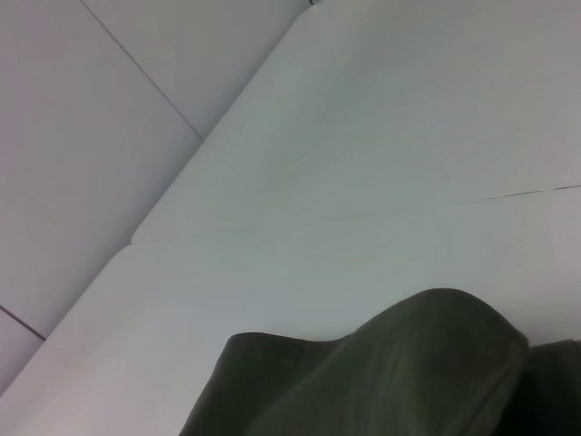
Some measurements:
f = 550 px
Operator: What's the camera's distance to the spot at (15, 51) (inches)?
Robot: around 28.0 in
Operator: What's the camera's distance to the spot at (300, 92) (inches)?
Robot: around 30.2 in
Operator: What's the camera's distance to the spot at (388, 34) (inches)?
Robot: around 28.2 in
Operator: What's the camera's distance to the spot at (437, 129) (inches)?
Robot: around 19.0 in
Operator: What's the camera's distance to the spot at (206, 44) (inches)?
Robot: around 36.2 in
